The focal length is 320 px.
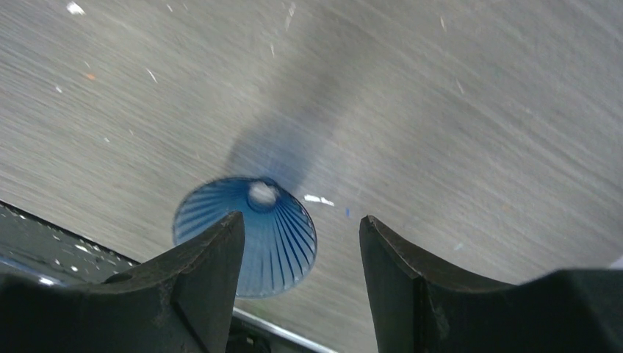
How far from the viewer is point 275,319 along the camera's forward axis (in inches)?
13.53

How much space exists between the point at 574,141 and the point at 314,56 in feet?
0.741

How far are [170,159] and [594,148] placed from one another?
14.05 inches

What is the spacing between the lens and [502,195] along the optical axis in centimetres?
28.1

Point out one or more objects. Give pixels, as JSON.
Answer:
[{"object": "upturned blue dripper", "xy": [250, 234]}]

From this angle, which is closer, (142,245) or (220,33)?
(220,33)

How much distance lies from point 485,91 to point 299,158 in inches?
6.13

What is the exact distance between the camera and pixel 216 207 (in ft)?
0.752

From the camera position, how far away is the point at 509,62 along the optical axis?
237mm

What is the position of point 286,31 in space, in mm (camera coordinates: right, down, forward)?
(-15, -108, 230)

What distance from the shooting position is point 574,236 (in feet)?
0.975

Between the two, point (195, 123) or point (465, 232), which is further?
point (465, 232)

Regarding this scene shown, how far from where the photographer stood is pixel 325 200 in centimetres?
28.5

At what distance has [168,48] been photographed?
9.27 inches

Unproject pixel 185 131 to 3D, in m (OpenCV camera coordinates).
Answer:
(-0.100, -0.040, 0.261)

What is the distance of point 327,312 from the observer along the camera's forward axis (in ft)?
1.113

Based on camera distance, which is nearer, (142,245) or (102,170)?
(102,170)

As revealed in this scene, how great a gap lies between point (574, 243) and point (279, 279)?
11.20 inches
